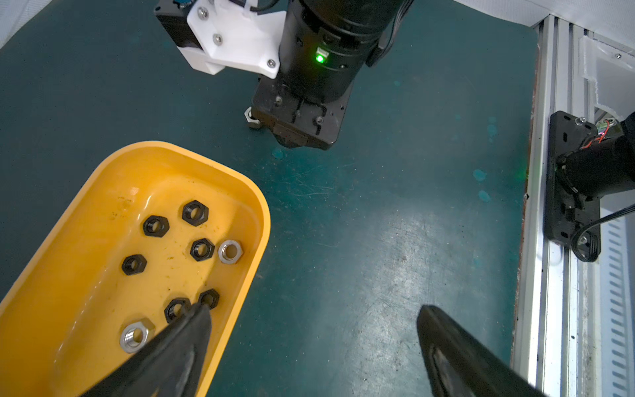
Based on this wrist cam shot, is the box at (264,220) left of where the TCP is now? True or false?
true

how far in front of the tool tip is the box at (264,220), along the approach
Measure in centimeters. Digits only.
10.5

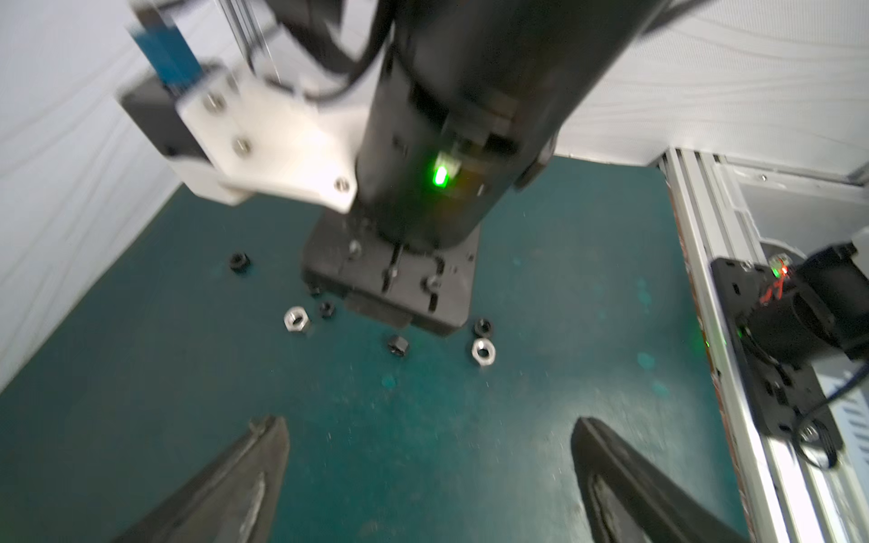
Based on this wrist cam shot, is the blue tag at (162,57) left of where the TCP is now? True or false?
true

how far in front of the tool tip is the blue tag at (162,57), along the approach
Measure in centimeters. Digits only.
5.1

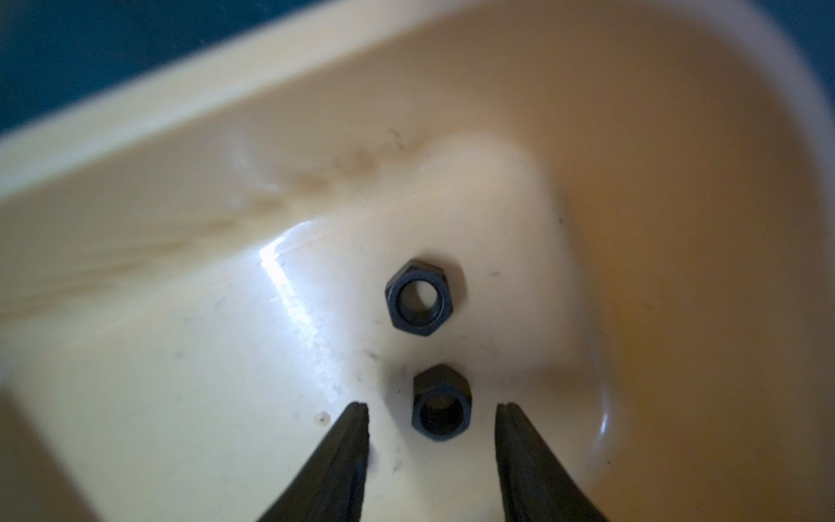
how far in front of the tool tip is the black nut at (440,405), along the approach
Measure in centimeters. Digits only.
1.2

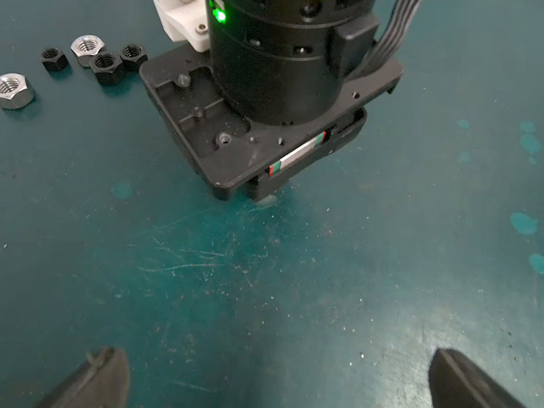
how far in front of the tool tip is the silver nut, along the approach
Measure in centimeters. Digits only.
17.5

